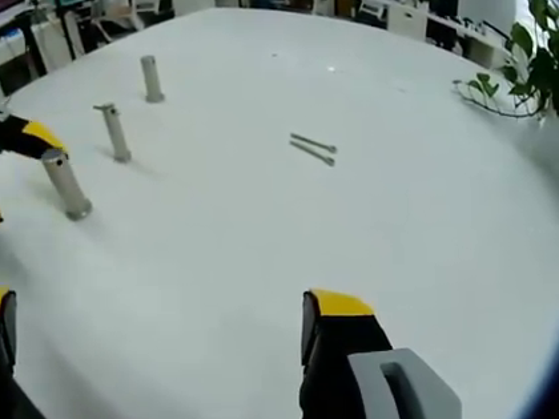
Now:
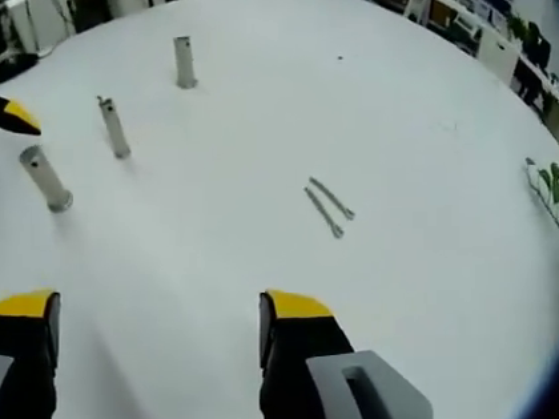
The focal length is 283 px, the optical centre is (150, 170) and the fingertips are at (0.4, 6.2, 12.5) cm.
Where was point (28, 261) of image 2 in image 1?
[63, 271]
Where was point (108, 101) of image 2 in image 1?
[111, 105]
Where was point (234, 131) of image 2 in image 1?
[213, 121]
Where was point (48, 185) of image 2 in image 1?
[70, 194]
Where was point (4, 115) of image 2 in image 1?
[23, 136]
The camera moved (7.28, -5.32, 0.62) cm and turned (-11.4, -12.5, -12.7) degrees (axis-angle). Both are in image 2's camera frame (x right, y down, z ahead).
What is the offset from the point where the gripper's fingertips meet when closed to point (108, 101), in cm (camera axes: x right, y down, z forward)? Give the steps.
Same point in image 1: (111, 105)
Lens distortion: small
With the camera's turn undone = (111, 105) rotated by (11.4, 12.5, 12.7) degrees = (195, 42)
Parallax in x = 195 - 108 = 87 px
Pixels from centre = 195 - 150 = 45 px
Depth = (focal length * move right - pixels from centre * move ahead) / parallax = (283 * 7.28 - 45 * 0.62) / 87 = (2060.24 - 27.9) / 87 = 2032.34 / 87 = 23.4 cm
Right of the camera: about -3.6 cm
Down from the camera: about -5.9 cm
Offset = (right, down, depth) - fingertips = (-3.6, -5.9, 23.4) - (0.4, 6.2, 12.5) = (-4.0, -12.1, 10.9) cm
Between the fingers? no
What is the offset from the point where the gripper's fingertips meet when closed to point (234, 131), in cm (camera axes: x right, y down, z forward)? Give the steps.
Same point in image 1: (213, 121)
Lens distortion: small
With the camera's turn undone = (213, 121) rotated by (11.4, 12.5, 12.7) degrees = (305, 79)
Parallax in x = 305 - 234 = 71 px
Pixels from centre = 305 - 150 = 155 px
Depth = (focal length * move right - pixels from centre * move ahead) / parallax = (283 * 7.28 - 155 * 0.62) / 71 = (2060.24 - 96.1) / 71 = 1964.14 / 71 = 27.7 cm
Right of the camera: about 8.5 cm
Down from the camera: about -4.0 cm
Offset = (right, down, depth) - fingertips = (8.5, -4.0, 27.7) - (0.4, 6.2, 12.5) = (8.1, -10.2, 15.2) cm
Between the fingers? no
